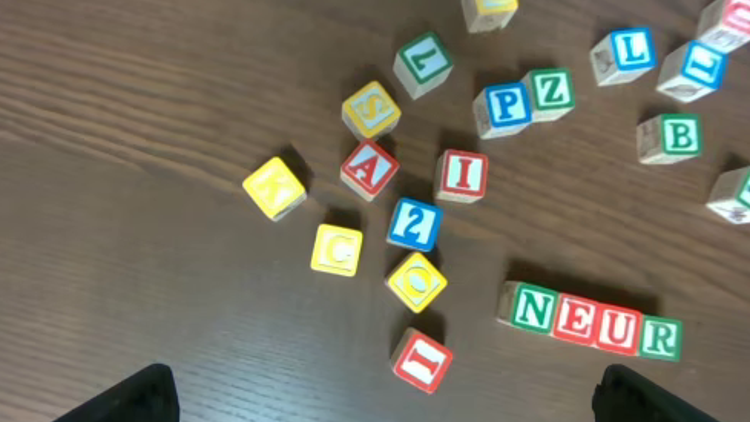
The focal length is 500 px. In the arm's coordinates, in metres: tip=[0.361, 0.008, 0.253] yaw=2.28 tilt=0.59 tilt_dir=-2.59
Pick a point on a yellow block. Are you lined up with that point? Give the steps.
Yellow block: pixel (414, 281)
Going straight down, the gripper lands at: (340, 312)
Gap right in the picture: about 0.047 m
Gap up in the picture: about 0.023 m
Picture right, in the arm's axes = (cos(yaw), sin(yaw)) = (cos(2.28), sin(2.28)) = (-0.651, 0.759)
Picture up, in the arm's axes = (-sin(yaw), cos(yaw)) = (-0.759, -0.651)
Move = gap right * picture right + gap up * picture up = 0.047 * (-0.651, 0.759) + 0.023 * (-0.759, -0.651) = (-0.048, 0.021) m
Target = tip + move = (0.361, 0.008) + (-0.048, 0.021) = (0.313, 0.029) m
Distance to move = sqrt((-0.048)^2 + 0.021^2) = 0.052 m
Lined up (within 0.02 m)? 0.052 >= 0.02, so no
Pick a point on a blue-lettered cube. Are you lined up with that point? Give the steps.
Blue-lettered cube: pixel (503, 105)
Going straight down, the gripper lands at: (340, 312)
Gap right in the picture: about 0.108 m
Gap up in the picture: about 0.144 m
Picture right, in the arm's axes = (cos(yaw), sin(yaw)) = (cos(2.28), sin(2.28)) = (-0.651, 0.759)
Picture up, in the arm's axes = (-sin(yaw), cos(yaw)) = (-0.759, -0.651)
Move = gap right * picture right + gap up * picture up = 0.108 * (-0.651, 0.759) + 0.144 * (-0.759, -0.651) = (-0.180, -0.012) m
Target = tip + move = (0.361, 0.008) + (-0.180, -0.012) = (0.181, -0.004) m
Distance to move = sqrt((-0.180)^2 + (-0.012)^2) = 0.180 m
Lined up (within 0.02 m)? 0.180 >= 0.02, so no
